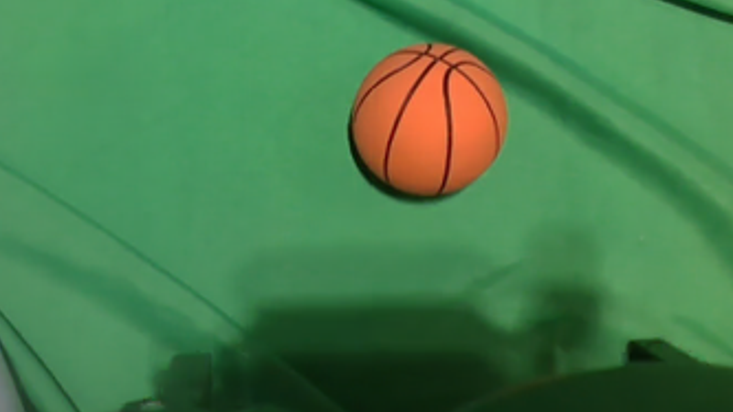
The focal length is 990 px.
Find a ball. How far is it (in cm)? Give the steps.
Pixel: (430, 122)
Edge pixels: (351, 120), (507, 120)
Span in the image = 507 - 351 = 156 px
Real span: about 5.9 cm
Depth = focal length * real span / span in the image = 990 * 5.9 / 156 = 37.4 cm
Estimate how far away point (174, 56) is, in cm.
42.4
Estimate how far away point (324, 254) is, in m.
0.423
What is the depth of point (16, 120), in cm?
42.5
